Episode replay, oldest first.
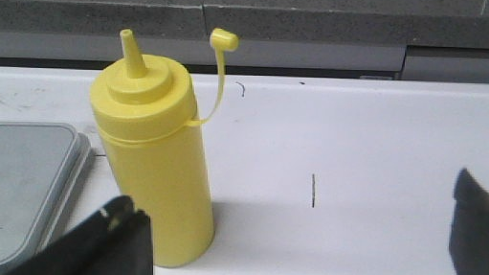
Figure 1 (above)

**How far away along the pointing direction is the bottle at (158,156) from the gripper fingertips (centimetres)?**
15.9

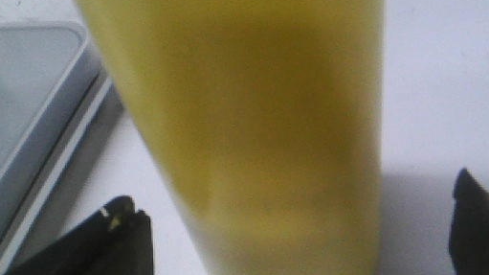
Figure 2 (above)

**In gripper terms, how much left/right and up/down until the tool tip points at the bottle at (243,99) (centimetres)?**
1.1 left, 4.0 up

